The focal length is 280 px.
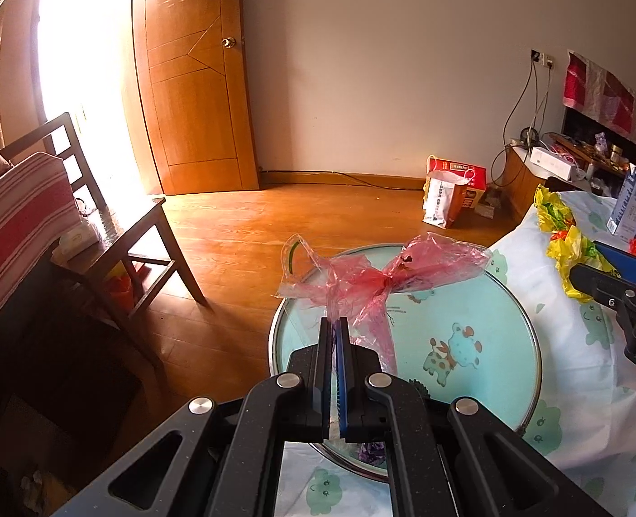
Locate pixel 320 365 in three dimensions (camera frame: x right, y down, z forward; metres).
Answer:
(0.001, 0.036, 0.089)

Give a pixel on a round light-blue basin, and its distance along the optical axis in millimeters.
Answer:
(490, 321), 235 millimeters

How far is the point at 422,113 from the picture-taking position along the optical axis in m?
1.381

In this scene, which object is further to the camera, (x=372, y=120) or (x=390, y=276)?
(x=372, y=120)

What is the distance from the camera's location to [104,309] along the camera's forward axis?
61.5cm

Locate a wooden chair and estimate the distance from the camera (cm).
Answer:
[119,232], 65.8 cm

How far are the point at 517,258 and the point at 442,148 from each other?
1476 mm

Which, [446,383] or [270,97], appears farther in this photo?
[270,97]

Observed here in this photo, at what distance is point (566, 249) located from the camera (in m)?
0.129

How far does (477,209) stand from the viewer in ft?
4.753

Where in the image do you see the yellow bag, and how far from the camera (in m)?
[568, 249], 0.129 m

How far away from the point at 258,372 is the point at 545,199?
85.3cm

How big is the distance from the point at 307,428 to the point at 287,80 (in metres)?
1.709

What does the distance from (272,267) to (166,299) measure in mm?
492

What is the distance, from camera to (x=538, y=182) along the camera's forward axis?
105.0 cm

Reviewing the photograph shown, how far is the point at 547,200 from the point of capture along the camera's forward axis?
0.529 ft

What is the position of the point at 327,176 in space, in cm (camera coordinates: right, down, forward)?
(6.1, -52.5, 173.7)

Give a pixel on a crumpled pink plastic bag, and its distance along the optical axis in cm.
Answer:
[378, 276], 14.4 cm

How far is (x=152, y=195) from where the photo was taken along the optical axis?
1921mm

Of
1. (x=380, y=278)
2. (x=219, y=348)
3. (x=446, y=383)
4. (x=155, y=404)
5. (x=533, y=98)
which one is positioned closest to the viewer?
(x=380, y=278)

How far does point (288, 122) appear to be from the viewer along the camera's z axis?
1557 millimetres

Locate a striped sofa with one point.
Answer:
[11,227]
